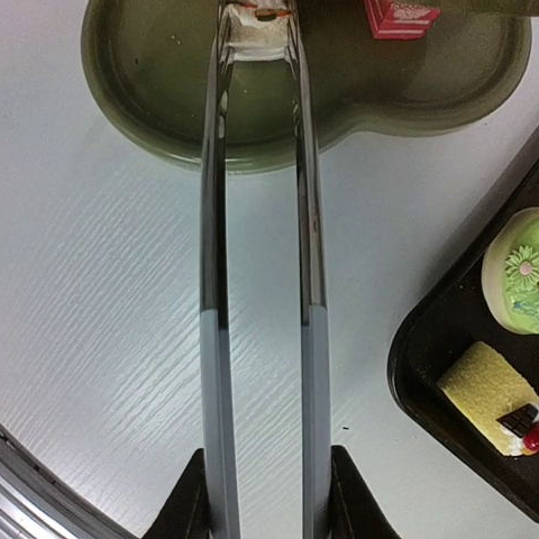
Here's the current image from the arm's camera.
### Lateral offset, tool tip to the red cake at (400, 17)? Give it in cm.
right by 6.0 centimetres

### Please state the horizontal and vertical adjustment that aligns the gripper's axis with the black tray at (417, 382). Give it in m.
right by 0.080 metres / down by 0.053 metres

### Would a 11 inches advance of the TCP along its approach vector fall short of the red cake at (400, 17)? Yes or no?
no

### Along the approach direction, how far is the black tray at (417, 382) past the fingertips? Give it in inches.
3.4 inches

